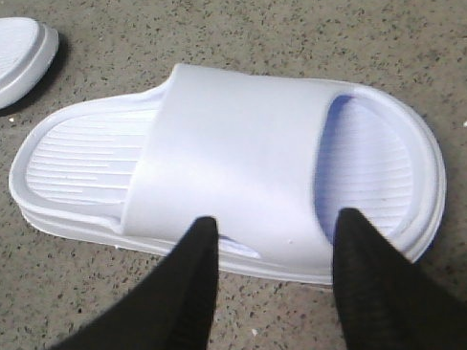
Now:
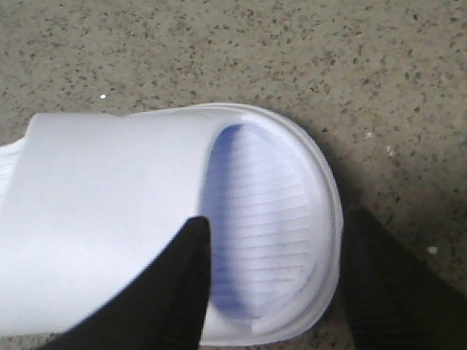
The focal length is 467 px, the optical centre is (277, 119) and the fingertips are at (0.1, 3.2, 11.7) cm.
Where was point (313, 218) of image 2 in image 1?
[416, 178]
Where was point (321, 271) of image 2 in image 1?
[422, 219]
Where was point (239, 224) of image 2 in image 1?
[343, 179]
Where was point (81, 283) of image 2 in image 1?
[210, 196]
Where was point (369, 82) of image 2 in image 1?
out of view
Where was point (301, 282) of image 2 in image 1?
[402, 227]
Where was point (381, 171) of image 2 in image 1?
out of view
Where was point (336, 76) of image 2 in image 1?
[440, 71]
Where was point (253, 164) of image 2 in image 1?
[359, 132]
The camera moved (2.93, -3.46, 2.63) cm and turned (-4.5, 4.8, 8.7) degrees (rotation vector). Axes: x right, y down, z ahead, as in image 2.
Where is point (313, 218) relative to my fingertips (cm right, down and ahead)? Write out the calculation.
Match in image 1: (416, 178)
Lens distortion: small
Without the rotation = (416, 178) rotated by (4.5, -4.8, -8.7) degrees = (378, 122)
Disparity in y = 122 - 218 = -96 px
Pixels from centre = 122 - 119 = 3 px
Depth = (focal length * move down - pixels from centre * move ahead) / disparity = (467 * (-3.46) - 3 * 2.63) / (-96) = (-1615.82 - 7.89) / (-96) = -1623.71 / (-96) = 16.9 cm
Right of the camera = (x - centre x) * depth / focal length = (313 - 277) * 16.9 / 467 = 1.3 cm
Down from the camera = (y - centre y) * depth / focal length = (218 - 119) * 16.9 / 467 = 3.6 cm
Offset = (right, down, depth) - fingertips = (1.3, 3.6, 16.9) - (0.1, 3.2, 11.7) = (1.2, 0.4, 5.2) cm
Between the fingers? no
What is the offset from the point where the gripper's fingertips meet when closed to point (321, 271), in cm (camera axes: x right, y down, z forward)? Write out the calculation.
Match in image 1: (422, 219)
Lens distortion: small
Without the rotation = (422, 219) rotated by (4.5, -4.8, -8.7) degrees = (389, 160)
Disparity in y = 160 - 271 = -111 px
Pixels from centre = 160 - 119 = 41 px
Depth = (focal length * move down - pixels from centre * move ahead) / disparity = (467 * (-3.46) - 41 * 2.63) / (-111) = (-1615.82 - 107.83) / (-111) = -1723.65 / (-111) = 15.5 cm
Right of the camera = (x - centre x) * depth / focal length = (321 - 277) * 15.5 / 467 = 1.5 cm
Down from the camera = (y - centre y) * depth / focal length = (271 - 119) * 15.5 / 467 = 5.0 cm
Offset = (right, down, depth) - fingertips = (1.5, 5.0, 15.5) - (0.1, 3.2, 11.7) = (1.4, 1.8, 3.8) cm
Between the fingers? no
